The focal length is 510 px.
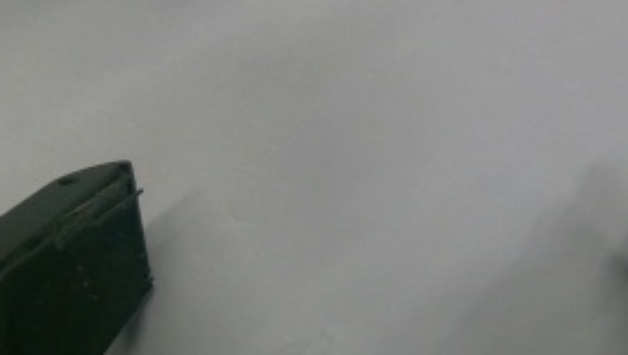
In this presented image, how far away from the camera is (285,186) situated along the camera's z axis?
106 mm

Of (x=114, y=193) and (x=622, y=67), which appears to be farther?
(x=622, y=67)

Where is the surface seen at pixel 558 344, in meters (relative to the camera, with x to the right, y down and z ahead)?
(0.045, 0.031, 0.089)

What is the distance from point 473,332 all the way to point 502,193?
0.029 metres

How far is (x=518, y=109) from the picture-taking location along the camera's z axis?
0.110 metres

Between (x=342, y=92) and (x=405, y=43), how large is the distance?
0.80 inches

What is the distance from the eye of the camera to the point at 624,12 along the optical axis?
120 millimetres

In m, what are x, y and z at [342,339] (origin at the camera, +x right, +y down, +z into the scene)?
(0.005, 0.030, 0.092)

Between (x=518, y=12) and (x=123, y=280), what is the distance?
106 millimetres

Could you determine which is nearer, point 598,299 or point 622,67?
point 598,299

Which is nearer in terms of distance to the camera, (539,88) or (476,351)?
(476,351)

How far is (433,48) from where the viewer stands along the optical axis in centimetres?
11.9

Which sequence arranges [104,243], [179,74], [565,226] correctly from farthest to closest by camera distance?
[179,74] → [565,226] → [104,243]

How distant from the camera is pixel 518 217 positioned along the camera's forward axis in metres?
0.099

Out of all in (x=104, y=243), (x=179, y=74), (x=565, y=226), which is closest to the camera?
(x=104, y=243)

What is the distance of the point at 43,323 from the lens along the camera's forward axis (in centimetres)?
6.4

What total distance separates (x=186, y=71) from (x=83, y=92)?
0.023 meters

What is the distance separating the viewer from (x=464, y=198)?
0.102m

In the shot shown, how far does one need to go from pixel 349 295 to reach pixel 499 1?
0.082m

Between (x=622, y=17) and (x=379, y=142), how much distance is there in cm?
7.0

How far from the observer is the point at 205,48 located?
12.2 centimetres

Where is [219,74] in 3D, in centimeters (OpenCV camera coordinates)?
(-2.1, -2.3, 11.9)

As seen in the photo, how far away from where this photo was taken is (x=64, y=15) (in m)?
0.129
